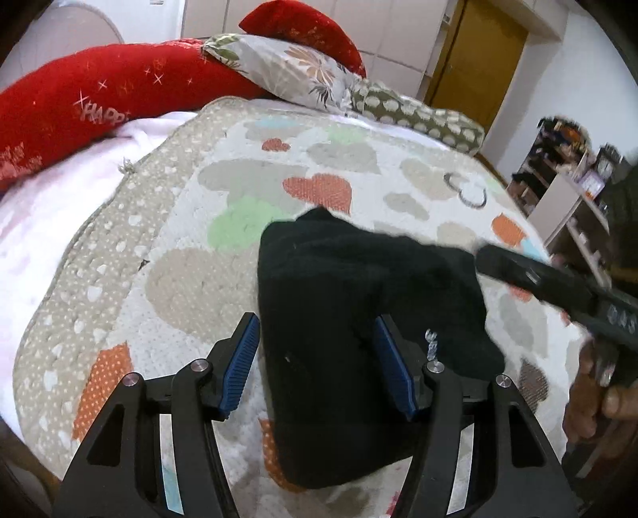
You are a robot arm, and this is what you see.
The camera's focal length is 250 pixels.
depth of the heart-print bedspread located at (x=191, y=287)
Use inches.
7.3 inches

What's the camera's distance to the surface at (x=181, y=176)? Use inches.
10.8 inches

